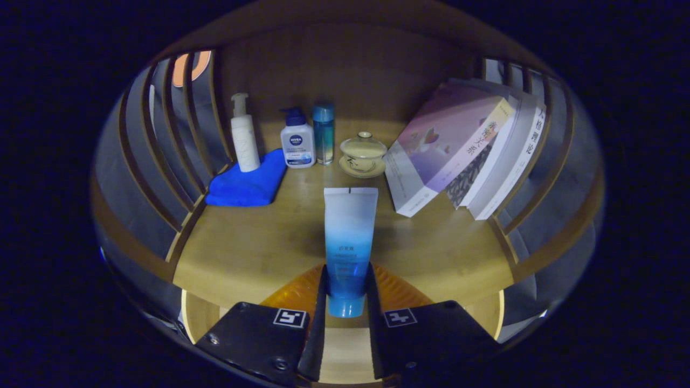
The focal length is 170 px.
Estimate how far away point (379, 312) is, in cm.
6.6
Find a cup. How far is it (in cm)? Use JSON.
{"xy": [362, 154], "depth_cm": 27.2}
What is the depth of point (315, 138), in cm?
30.1
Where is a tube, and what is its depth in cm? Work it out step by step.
Pixel: (350, 237)
Opposite edges: (325, 253), (370, 253)
Apparent span = 370 - 325 = 45 px
Real span ≈ 3.1 cm
Depth = focal length * real span / apparent span = 170 * 3.1 / 45 = 11.7 cm
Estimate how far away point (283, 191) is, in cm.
28.0
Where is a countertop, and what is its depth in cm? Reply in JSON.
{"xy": [242, 253], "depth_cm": 18.3}
